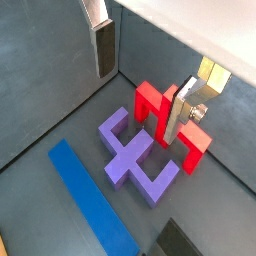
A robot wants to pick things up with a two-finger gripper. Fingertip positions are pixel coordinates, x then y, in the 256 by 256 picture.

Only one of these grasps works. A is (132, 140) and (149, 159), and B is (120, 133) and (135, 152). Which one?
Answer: A

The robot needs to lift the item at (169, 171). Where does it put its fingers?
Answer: [[109, 199], [145, 170]]

